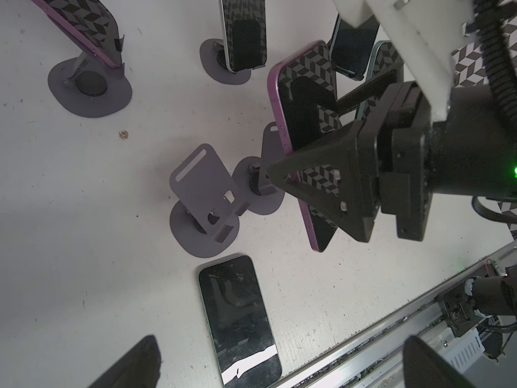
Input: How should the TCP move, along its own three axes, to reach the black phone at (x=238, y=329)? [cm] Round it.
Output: 4 cm to the left, 19 cm down, 15 cm forward.
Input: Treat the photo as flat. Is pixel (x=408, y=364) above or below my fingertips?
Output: Below.
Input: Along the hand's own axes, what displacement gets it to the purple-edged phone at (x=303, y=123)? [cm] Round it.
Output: 2 cm to the right, 5 cm up, 12 cm forward.
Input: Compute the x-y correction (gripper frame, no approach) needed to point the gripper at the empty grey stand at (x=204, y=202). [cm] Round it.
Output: 7 cm to the left, 4 cm down.
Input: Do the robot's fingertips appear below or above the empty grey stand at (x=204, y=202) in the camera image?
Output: Below.
